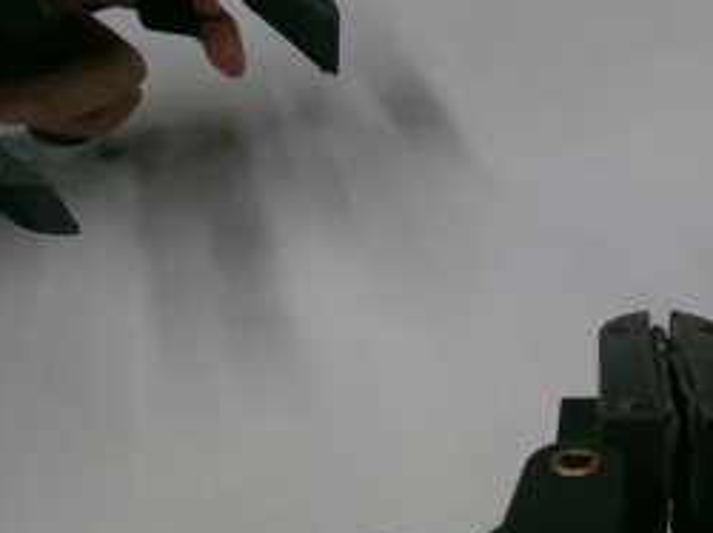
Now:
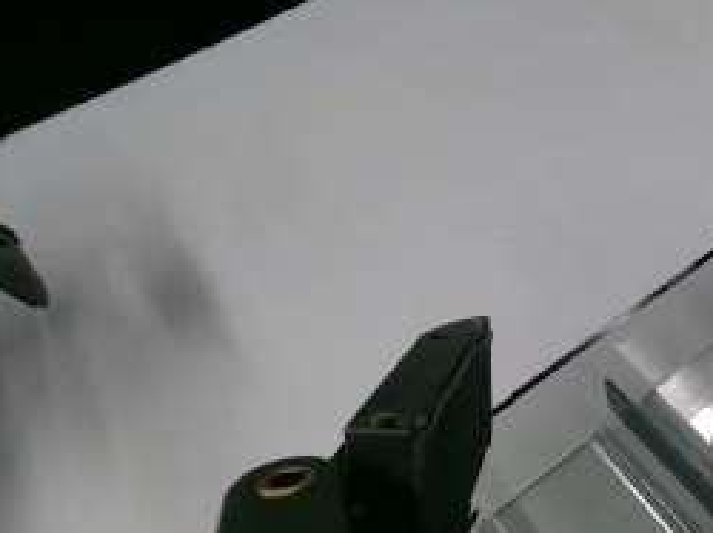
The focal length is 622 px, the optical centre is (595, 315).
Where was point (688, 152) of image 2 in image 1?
out of view
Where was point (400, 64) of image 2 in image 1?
out of view
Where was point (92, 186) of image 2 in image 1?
hidden
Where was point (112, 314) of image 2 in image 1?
[348, 119]
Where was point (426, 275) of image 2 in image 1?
[670, 117]
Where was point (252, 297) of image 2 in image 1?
[488, 118]
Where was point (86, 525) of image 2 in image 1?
[337, 290]
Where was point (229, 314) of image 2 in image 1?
[465, 131]
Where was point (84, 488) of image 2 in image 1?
[332, 260]
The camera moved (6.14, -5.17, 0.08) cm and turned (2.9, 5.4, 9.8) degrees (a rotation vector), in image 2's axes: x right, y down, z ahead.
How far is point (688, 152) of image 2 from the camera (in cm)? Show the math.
In image 1: out of view, so can't triangulate
Estimated depth ≈ 26.8 cm
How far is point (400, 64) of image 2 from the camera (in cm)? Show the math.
In image 1: out of view, so can't triangulate
Estimated depth ≈ 35.2 cm
